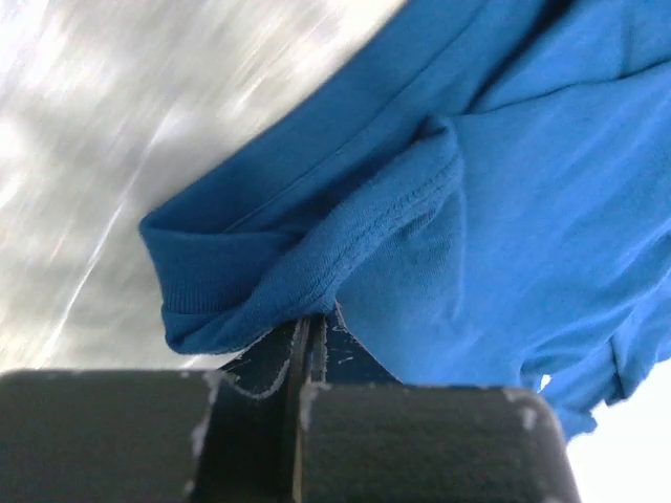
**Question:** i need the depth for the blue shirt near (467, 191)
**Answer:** Close to 6.6 inches.

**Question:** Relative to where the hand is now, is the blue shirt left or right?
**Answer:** Right, no doubt.

